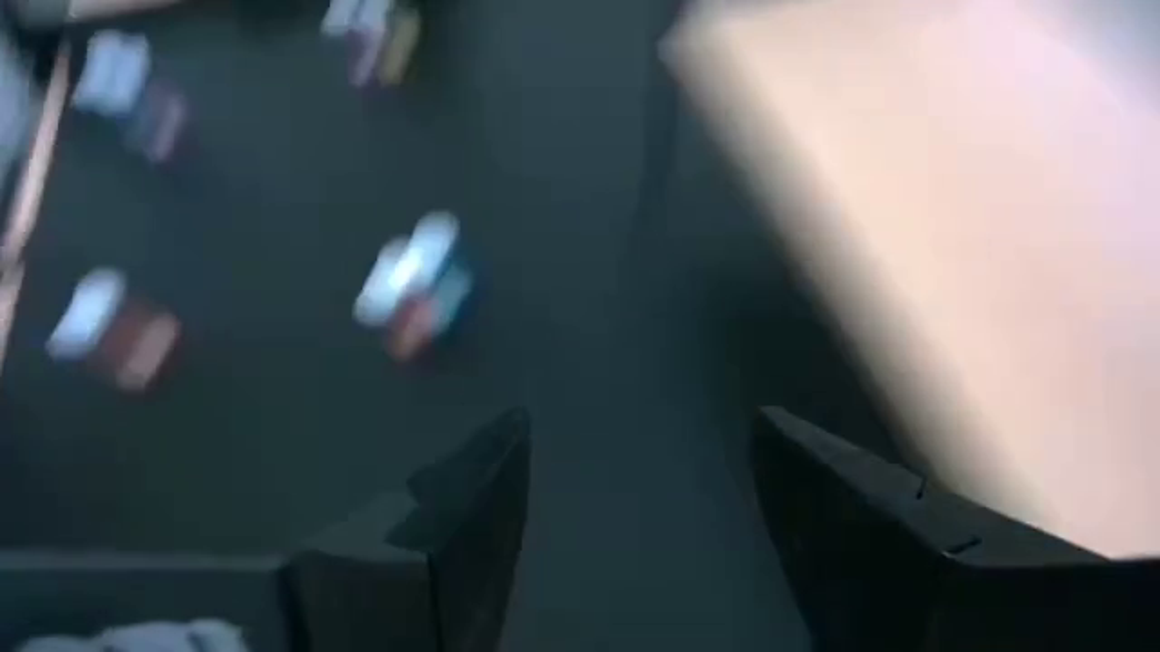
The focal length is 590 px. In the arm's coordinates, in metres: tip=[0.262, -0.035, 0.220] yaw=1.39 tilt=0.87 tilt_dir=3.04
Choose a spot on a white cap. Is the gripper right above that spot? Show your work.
White cap: at (98, 292)
Spot straight below the gripper: (644, 577)
Gap right in the picture ≈ -0.319 m
Gap up in the picture ≈ 0.151 m
Picture right, in the arm's axes = (cos(yaw), sin(yaw)) = (cos(1.39), sin(1.39)) = (0.180, 0.984)
Picture up, in the arm's axes = (-sin(yaw), cos(yaw)) = (-0.984, 0.180)
Move = gap right × picture right + gap up × picture up = -0.319 × (0.180, 0.984) + 0.151 × (-0.984, 0.180) = (-0.206, -0.287) m
Goal = tip + move = (0.262, -0.035) + (-0.206, -0.287) = (0.056, -0.322) m
Distance to move = √((-0.206)² + (-0.287)²) = 0.353 m
Lined up (within 0.02 m)? 0.353 ≥ 0.02, so no
